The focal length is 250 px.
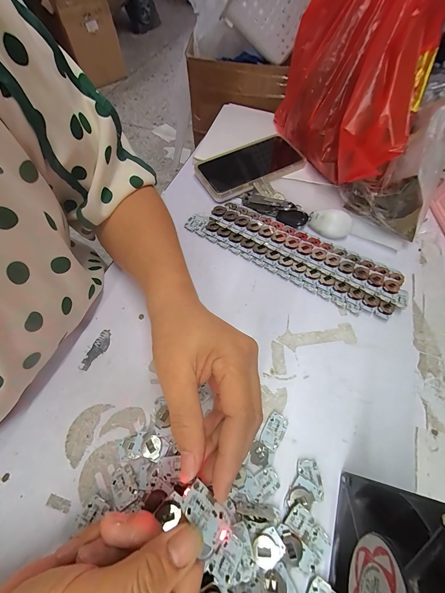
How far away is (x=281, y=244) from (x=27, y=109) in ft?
0.861

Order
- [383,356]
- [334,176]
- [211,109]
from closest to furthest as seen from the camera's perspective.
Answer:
[383,356] < [334,176] < [211,109]

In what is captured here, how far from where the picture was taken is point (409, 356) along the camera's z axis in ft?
0.875

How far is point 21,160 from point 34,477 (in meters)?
0.252

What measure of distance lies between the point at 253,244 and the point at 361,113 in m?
0.181

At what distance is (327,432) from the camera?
9.13 inches

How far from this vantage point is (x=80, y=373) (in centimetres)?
25.0

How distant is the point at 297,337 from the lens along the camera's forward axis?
0.900 feet

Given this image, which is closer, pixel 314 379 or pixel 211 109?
pixel 314 379

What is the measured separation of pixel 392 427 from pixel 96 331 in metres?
0.315

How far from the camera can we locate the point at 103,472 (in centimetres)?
21.2

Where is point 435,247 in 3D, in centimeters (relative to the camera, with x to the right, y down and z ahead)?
(29.4, -6.8, 34.0)

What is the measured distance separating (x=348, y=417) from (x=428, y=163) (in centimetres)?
31.2

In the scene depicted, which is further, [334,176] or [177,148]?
[177,148]

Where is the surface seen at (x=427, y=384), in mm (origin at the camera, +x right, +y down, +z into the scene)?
(211, 91, 255)

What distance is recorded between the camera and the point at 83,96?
223mm

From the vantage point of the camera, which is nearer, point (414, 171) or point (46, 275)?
point (46, 275)

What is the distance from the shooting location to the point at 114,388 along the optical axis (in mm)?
245

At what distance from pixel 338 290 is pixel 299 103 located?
0.416 m

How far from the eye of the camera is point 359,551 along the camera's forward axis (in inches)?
6.46

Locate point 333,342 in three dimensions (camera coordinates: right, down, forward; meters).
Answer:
(0.123, 0.051, 0.272)

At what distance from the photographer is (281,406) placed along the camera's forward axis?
242 mm

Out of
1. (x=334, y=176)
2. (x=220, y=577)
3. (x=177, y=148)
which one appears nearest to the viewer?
(x=220, y=577)
